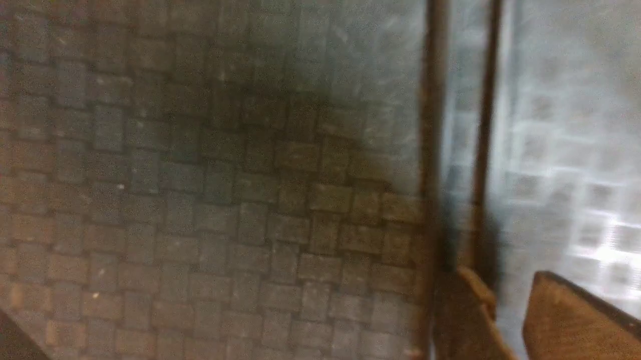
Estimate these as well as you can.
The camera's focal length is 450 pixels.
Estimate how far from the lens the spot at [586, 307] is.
I'd say 9.3 cm.

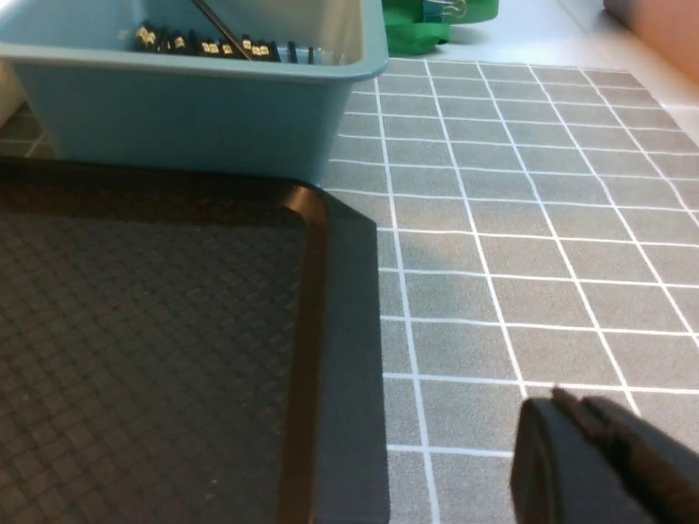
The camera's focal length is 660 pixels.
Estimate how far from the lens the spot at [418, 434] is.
I'd say 28.7 cm.

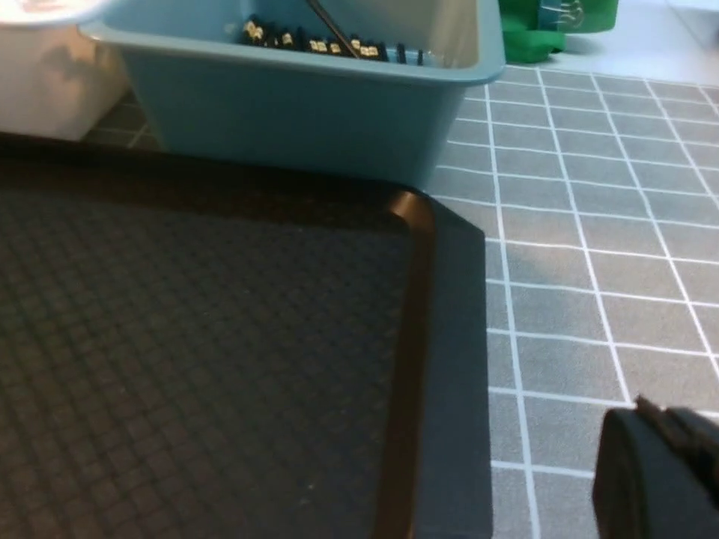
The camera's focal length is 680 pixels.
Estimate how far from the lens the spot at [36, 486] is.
I'd say 25.4 cm.

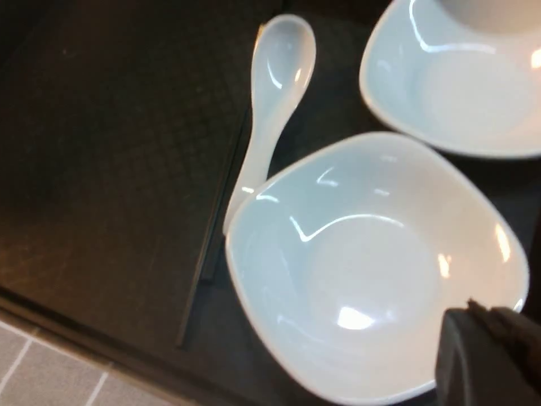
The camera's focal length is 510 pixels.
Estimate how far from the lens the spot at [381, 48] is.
I'd say 30.2 cm.

